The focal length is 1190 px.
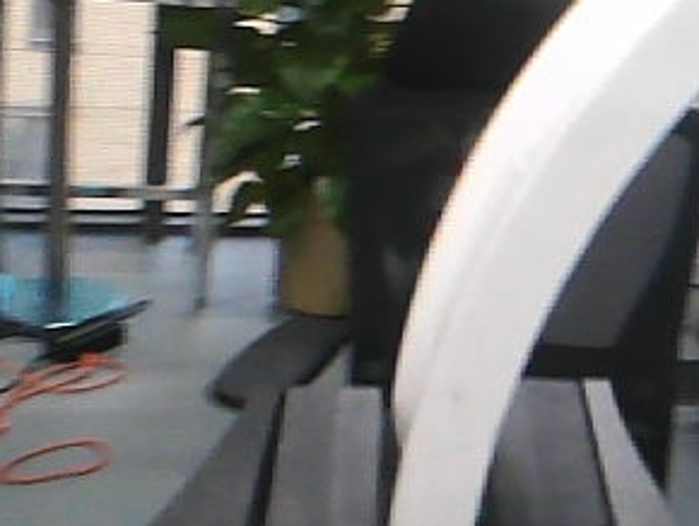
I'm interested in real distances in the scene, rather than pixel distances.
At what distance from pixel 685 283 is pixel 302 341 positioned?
0.510 m

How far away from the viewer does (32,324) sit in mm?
2695

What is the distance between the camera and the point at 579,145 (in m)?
0.082

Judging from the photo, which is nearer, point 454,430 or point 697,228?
point 454,430

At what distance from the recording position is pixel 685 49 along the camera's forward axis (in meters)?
0.081

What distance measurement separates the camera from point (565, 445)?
99 mm

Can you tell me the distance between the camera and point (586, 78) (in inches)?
3.27

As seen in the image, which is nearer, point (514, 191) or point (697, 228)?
point (514, 191)

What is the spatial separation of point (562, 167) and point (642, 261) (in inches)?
58.06

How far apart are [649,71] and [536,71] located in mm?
16

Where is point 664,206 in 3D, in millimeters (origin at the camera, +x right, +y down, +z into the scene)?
(400, -71, 1510)

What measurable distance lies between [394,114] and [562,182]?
1433mm

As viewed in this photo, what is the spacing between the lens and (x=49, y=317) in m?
2.725

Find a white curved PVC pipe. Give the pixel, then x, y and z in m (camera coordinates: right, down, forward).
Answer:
(630, 56), at (0.019, -0.014, 0.081)

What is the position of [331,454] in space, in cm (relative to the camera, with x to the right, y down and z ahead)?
(-0.1, 1.5, 9.6)

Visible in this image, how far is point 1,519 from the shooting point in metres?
2.095

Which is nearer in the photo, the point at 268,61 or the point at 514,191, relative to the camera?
the point at 514,191

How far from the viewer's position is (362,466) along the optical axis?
0.309 feet
